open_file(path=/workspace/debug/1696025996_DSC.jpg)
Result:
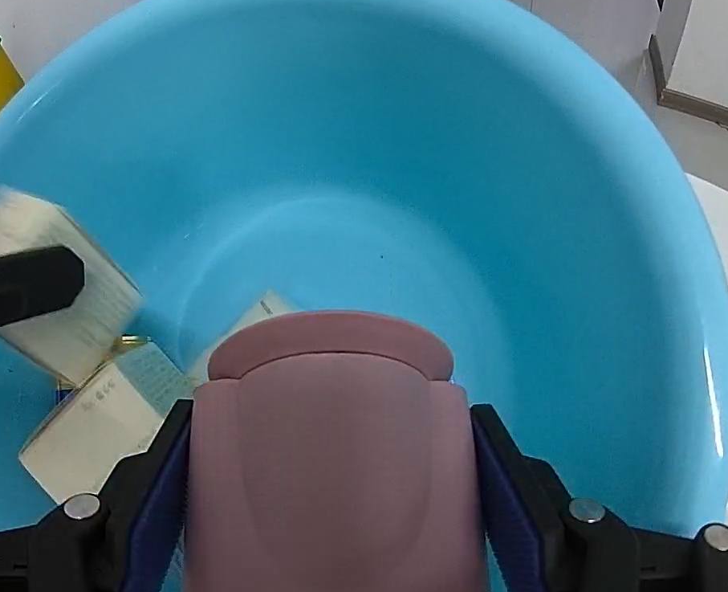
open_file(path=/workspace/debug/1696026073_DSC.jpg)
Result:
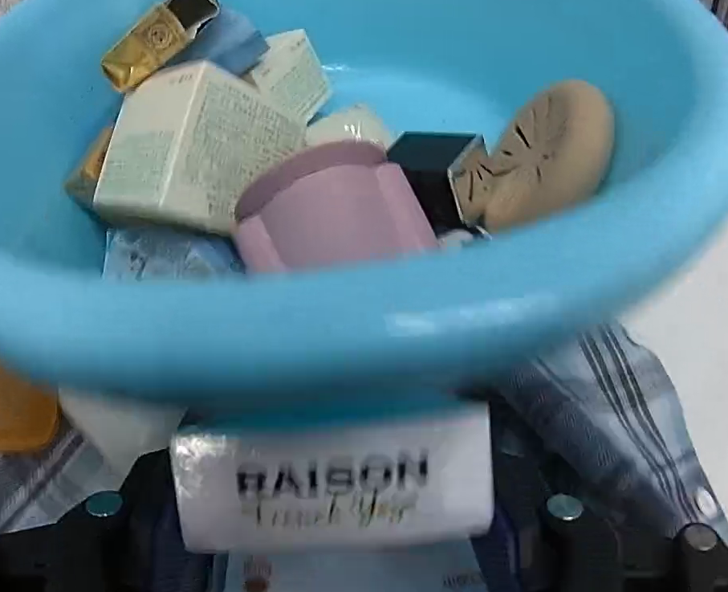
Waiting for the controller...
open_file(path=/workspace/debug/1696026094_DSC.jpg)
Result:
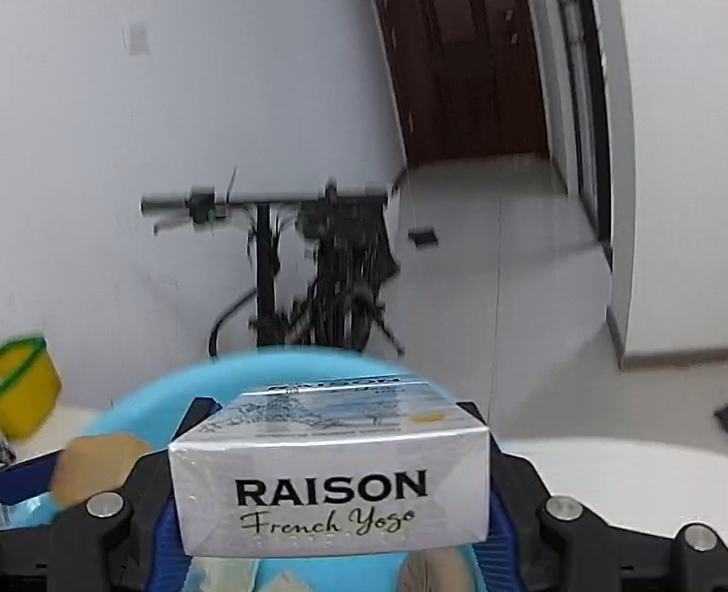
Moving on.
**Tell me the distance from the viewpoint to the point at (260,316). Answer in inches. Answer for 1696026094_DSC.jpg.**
41.0

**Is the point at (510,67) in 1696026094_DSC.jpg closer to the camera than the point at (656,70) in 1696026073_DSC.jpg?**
no

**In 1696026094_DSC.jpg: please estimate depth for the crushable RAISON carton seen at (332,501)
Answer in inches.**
3.1

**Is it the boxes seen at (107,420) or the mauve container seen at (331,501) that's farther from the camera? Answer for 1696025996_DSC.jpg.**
boxes

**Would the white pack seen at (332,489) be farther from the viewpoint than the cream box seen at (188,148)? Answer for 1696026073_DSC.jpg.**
no

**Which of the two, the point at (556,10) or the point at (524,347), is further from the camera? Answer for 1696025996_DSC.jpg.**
point at (556,10)

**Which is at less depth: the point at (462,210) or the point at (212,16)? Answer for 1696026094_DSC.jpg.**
point at (212,16)

